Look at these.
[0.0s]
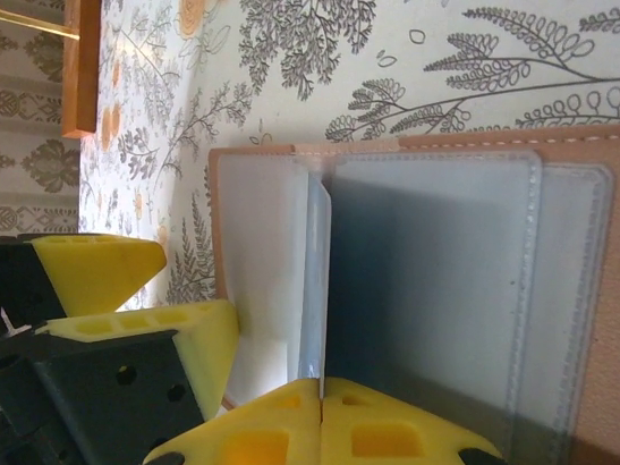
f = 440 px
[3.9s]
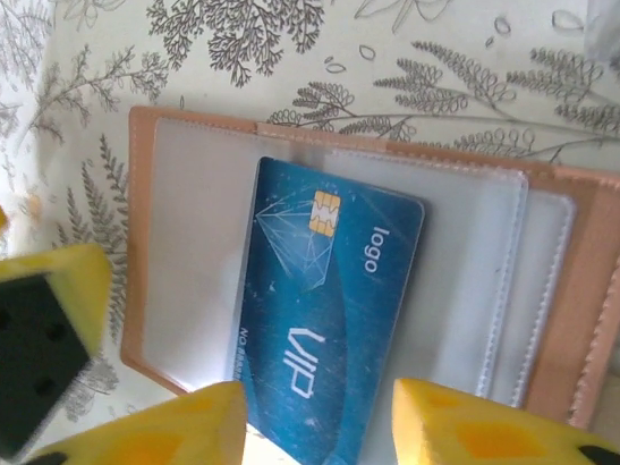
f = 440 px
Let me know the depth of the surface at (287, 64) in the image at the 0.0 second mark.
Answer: 15.1 centimetres
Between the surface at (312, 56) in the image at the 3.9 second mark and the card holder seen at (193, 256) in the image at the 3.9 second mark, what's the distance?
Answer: 8.4 centimetres
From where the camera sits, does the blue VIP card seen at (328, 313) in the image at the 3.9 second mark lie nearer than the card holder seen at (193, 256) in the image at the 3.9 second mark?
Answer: yep
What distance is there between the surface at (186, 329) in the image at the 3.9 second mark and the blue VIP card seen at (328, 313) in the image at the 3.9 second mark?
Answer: 7.2 centimetres
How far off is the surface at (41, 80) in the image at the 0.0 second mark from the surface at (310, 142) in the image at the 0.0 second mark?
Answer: 56.4 centimetres
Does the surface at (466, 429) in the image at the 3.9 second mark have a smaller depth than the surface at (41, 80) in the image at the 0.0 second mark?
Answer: yep
